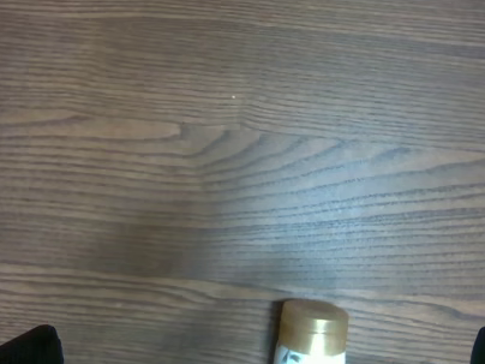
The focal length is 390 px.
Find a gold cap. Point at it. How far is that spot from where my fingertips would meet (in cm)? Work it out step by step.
Where the fingertips would meet: at (257, 349), depth ≈ 9.5 cm
Gold cap: at (313, 322), depth ≈ 26.0 cm
Ahead = object depth - fingertip depth = 26.0 - 9.5 = 16.5 cm
Right of the fingertips ≈ 3.6 cm
Down from the fingertips ≈ 4.0 cm
Total distance = √(ahead² + right² + down²) = √(16.5² + 3.6² + 4.0²) = 17.4 cm
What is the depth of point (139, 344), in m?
0.30
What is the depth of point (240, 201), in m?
0.31
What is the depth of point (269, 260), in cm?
30.7
